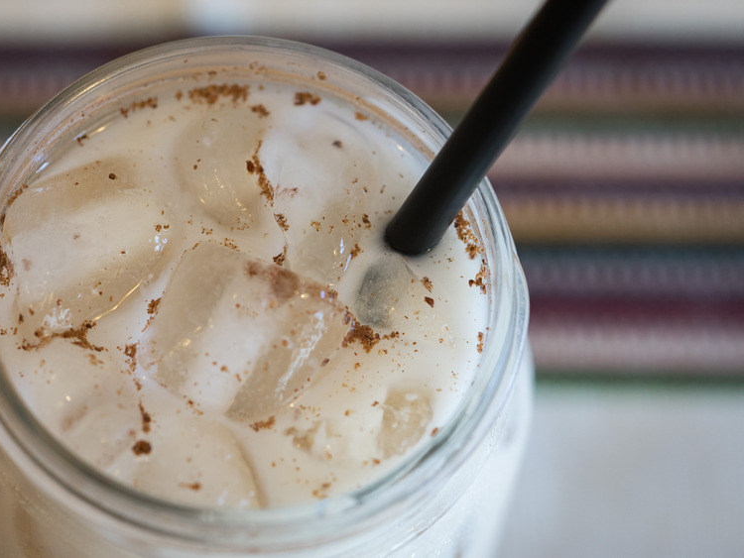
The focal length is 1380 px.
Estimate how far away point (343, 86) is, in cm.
20.6
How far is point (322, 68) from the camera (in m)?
0.204
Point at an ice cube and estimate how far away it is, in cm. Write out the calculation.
Location: (240, 333)
Endpoints: (147, 333), (345, 333)
Apparent size = 345 - 147 = 198 px
Physical size ≈ 2.7 cm
Depth = focal length · physical size / apparent size = 1380 · 2.7 / 198 = 18.8 cm
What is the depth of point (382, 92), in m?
0.201
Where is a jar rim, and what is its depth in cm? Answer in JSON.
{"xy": [171, 512], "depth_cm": 16.6}
